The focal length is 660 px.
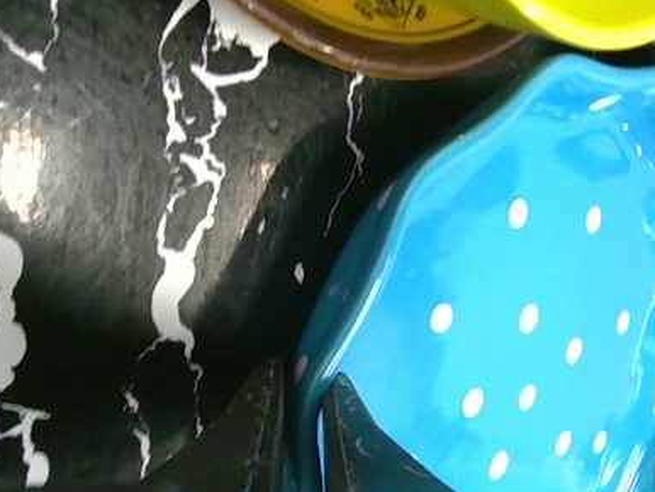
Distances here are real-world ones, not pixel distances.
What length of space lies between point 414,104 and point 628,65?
0.263 feet

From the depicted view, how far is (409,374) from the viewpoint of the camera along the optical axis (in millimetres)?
164

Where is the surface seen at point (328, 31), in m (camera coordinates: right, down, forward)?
(0.000, -0.040, 0.129)

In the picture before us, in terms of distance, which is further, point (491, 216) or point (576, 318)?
point (576, 318)

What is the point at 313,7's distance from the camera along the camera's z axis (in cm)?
12.9

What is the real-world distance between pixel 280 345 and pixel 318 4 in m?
0.073

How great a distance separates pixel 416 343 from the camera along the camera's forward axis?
16.3 cm

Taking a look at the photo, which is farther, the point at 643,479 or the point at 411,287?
the point at 643,479

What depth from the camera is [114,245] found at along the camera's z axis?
125 millimetres

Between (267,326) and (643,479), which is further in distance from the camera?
(643,479)

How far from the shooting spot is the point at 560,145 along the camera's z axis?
180 millimetres

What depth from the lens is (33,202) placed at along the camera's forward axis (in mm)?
116

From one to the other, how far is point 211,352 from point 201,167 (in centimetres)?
3.9

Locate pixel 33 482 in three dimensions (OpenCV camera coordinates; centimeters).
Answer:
(-5.7, 4.5, 12.2)

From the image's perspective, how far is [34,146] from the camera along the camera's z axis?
0.376ft

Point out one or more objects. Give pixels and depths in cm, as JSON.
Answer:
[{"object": "blue dotted plate", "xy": [537, 314], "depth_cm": 19.1}]

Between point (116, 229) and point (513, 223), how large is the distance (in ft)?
0.335

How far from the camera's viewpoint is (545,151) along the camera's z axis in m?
0.176
